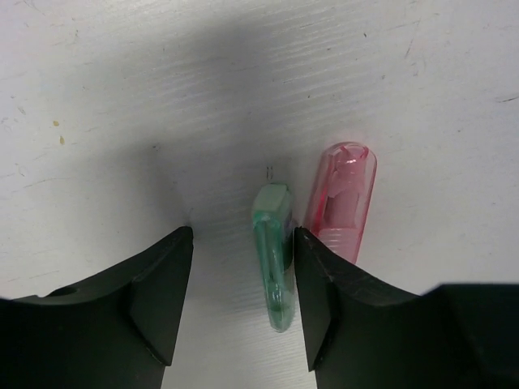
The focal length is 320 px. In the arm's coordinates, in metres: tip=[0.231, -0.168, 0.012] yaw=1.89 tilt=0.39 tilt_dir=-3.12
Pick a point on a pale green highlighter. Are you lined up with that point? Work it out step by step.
Pale green highlighter: at (272, 224)
Going straight down, the gripper lands at: (241, 230)
Error right in the picture ≈ 0.012 m
Error up in the picture ≈ 0.016 m
Picture right, in the arm's axes = (cos(yaw), sin(yaw)) = (cos(1.89), sin(1.89)) = (-0.314, 0.949)
Picture up, in the arm's axes = (-sin(yaw), cos(yaw)) = (-0.949, -0.314)
Move = error right * picture right + error up * picture up = 0.012 * (-0.314, 0.949) + 0.016 * (-0.949, -0.314) = (-0.019, 0.006) m
New position = tip + move = (0.231, -0.168) + (-0.019, 0.006) = (0.212, -0.162) m
Distance to move = sqrt((-0.019)^2 + 0.006^2) = 0.01992 m
Lined up (within 0.02 m)? 0.01992 < 0.02, so yes
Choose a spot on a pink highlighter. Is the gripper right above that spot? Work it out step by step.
Pink highlighter: at (343, 185)
Going straight down, the gripper lands at: (241, 230)
Error right in the picture ≈ 0.043 m
Error up in the picture ≈ 0.027 m
Picture right, in the arm's axes = (cos(yaw), sin(yaw)) = (cos(1.89), sin(1.89)) = (-0.314, 0.949)
Picture up, in the arm's axes = (-sin(yaw), cos(yaw)) = (-0.949, -0.314)
Move = error right * picture right + error up * picture up = 0.043 * (-0.314, 0.949) + 0.027 * (-0.949, -0.314) = (-0.039, 0.032) m
New position = tip + move = (0.231, -0.168) + (-0.039, 0.032) = (0.192, -0.136) m
Distance to move = sqrt((-0.039)^2 + 0.032^2) = 0.050 m
Lined up (within 0.02 m)? 0.050 >= 0.02, so no
